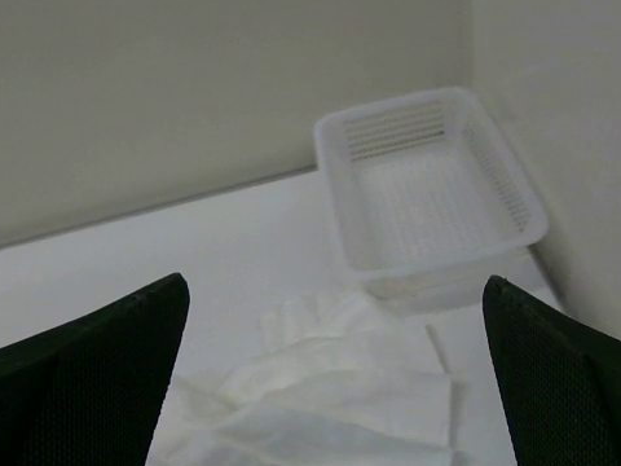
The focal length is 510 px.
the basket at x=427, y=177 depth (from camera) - 81.5 cm
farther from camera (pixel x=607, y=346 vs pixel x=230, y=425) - Pixel x=230, y=425
